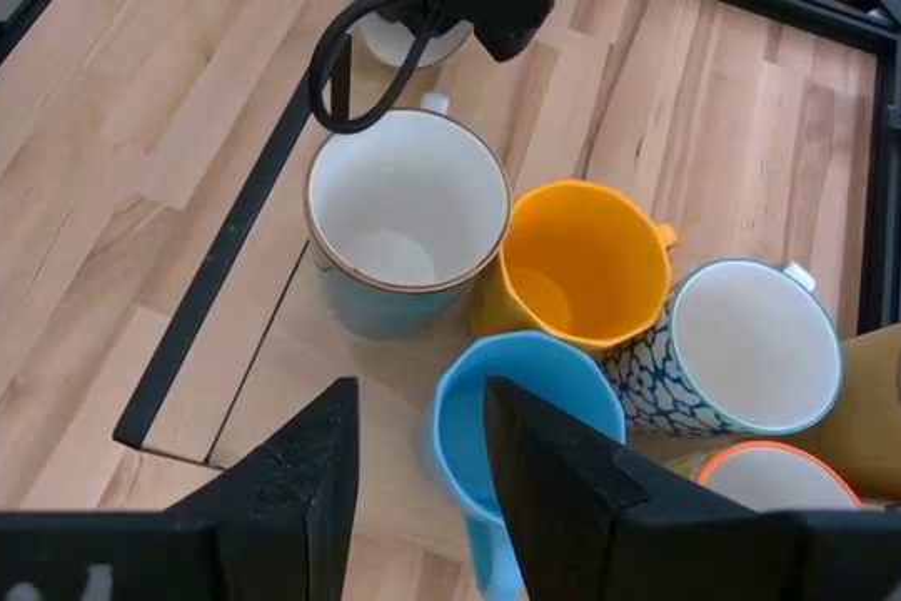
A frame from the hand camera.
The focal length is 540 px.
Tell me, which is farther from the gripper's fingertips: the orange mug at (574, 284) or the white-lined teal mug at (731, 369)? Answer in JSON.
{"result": "orange mug"}
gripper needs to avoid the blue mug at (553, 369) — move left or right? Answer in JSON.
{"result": "left"}
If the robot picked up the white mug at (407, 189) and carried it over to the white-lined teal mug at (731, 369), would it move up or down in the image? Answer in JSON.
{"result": "down"}
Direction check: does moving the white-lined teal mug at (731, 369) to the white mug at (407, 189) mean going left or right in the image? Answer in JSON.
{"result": "left"}
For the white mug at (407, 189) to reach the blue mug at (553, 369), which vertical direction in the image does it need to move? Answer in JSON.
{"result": "down"}
